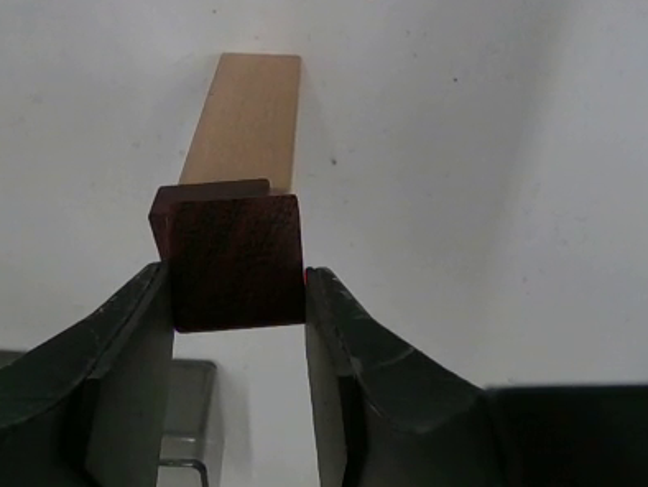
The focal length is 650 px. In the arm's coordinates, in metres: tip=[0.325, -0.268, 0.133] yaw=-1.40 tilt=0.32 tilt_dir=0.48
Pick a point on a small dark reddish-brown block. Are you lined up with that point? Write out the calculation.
Small dark reddish-brown block: pixel (226, 254)
Where the gripper would land: (237, 279)
Error right in the image ~ -0.002 m
Error up in the image ~ 0.007 m
Image right, in the arm's axes = (cos(yaw), sin(yaw)) = (cos(-1.40), sin(-1.40)) = (0.170, -0.985)
Image up, in the arm's axes = (-sin(yaw), cos(yaw)) = (0.985, 0.170)
Move = error right * image right + error up * image up = -0.002 * (0.170, -0.985) + 0.007 * (0.985, 0.170) = (0.007, 0.003) m
Goal = tip + move = (0.325, -0.268) + (0.007, 0.003) = (0.332, -0.265) m
Length of the move = sqrt(0.007**2 + 0.003**2) = 0.008 m
Lined up (within 0.02 m)? 0.008 < 0.02, so yes
